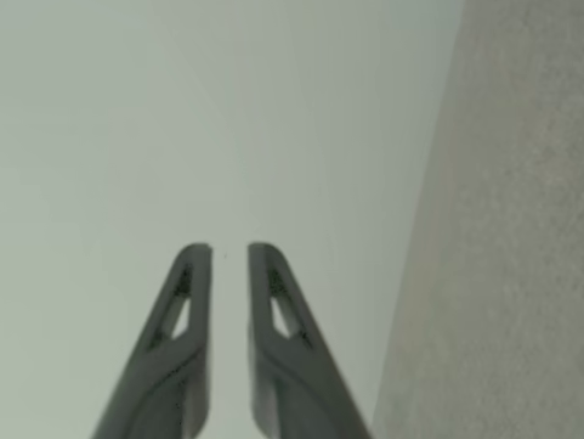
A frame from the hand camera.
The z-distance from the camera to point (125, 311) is 0.721 m.
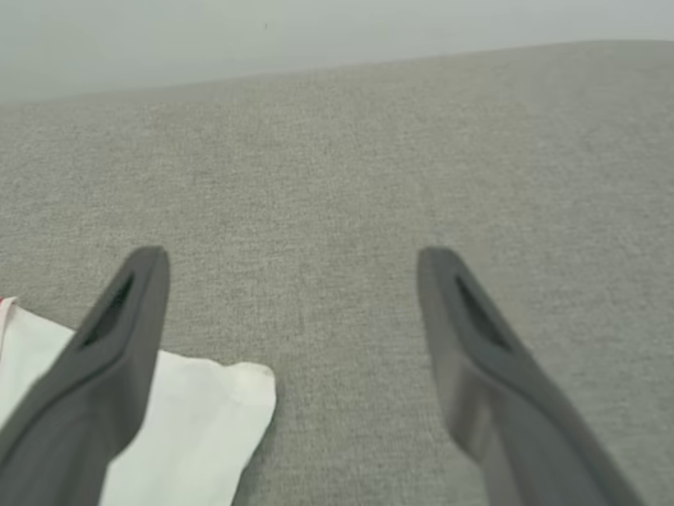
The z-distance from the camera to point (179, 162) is 0.341 m.
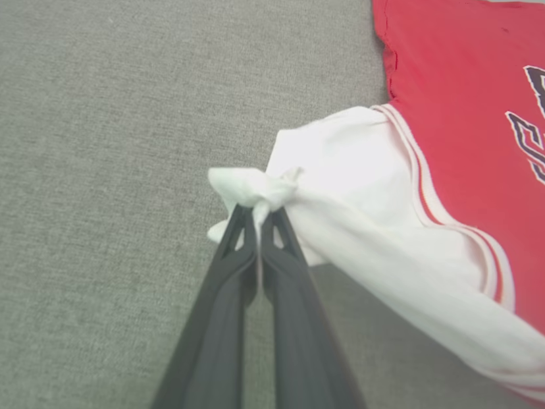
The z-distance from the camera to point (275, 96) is 0.199 m.
